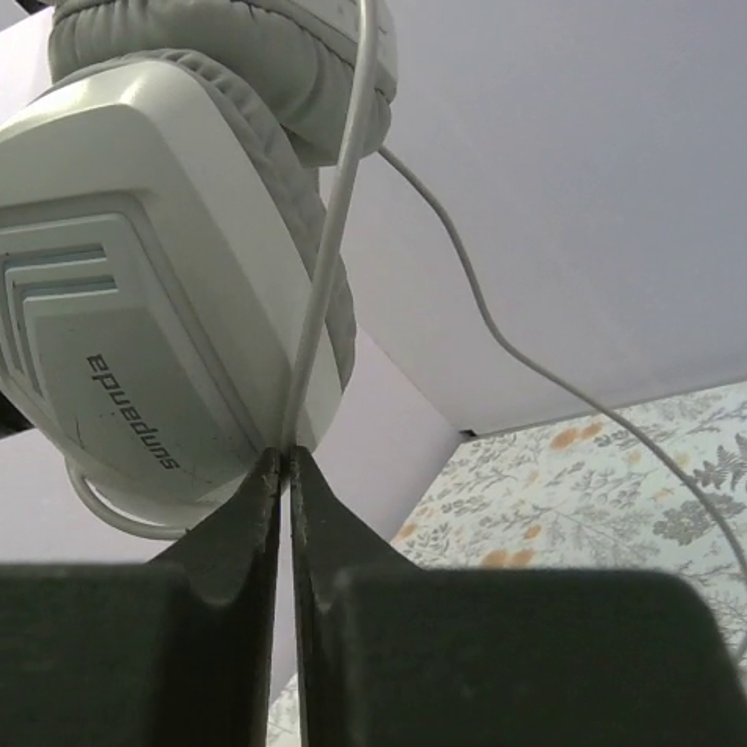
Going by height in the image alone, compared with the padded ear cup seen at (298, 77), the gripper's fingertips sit lower.
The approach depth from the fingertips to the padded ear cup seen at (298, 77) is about 7.8 centimeters.
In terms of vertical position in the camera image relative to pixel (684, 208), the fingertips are further down.
